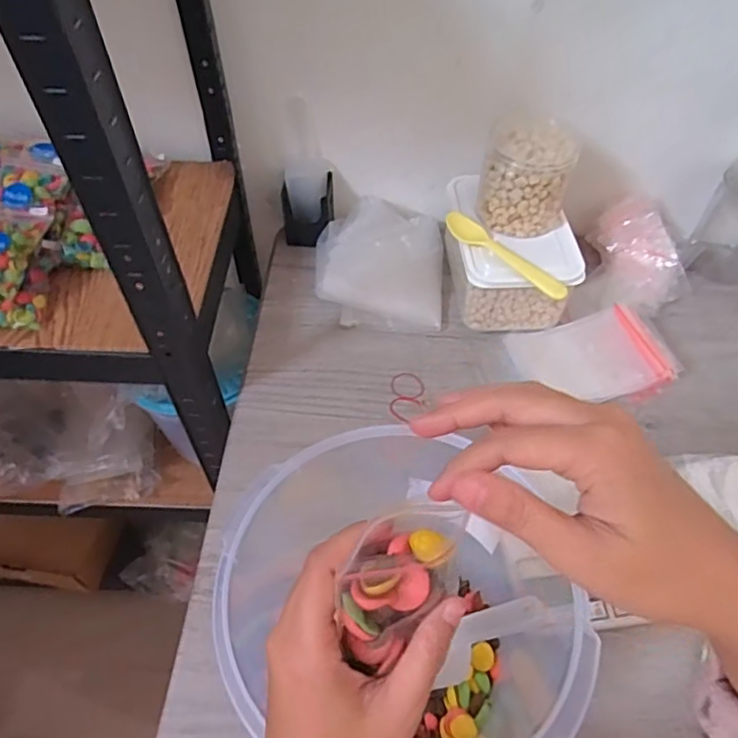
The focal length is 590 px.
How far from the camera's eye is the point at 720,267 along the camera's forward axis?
0.77 meters

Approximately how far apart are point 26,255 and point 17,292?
1.48 inches

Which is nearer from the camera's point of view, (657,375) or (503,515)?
(503,515)

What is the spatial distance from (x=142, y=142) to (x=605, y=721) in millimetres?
748

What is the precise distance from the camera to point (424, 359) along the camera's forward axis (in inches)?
26.45

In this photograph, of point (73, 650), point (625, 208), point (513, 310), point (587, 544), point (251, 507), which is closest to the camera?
point (587, 544)

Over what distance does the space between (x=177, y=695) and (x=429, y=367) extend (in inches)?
15.49

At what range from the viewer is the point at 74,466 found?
0.78 metres

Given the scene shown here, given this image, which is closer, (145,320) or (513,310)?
(145,320)

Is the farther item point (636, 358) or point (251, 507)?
point (636, 358)

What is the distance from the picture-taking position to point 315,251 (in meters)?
0.75

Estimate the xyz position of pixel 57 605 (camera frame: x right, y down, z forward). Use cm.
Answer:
(-88.1, 66.8, 166.5)

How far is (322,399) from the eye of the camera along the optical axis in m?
0.64

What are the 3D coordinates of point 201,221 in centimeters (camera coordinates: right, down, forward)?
(-19.0, -16.7, 66.5)

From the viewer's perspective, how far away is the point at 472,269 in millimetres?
635

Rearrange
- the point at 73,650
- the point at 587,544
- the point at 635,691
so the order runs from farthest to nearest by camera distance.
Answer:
the point at 73,650, the point at 635,691, the point at 587,544

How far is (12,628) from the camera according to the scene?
5.164 feet

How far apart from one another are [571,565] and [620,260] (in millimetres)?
624

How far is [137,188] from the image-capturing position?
424 mm

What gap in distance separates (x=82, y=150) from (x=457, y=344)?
43.2 cm

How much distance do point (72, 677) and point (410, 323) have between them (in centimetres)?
159.4

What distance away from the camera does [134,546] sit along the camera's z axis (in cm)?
120.9

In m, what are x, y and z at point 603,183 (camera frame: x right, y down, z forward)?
(0.306, -0.242, 0.767)
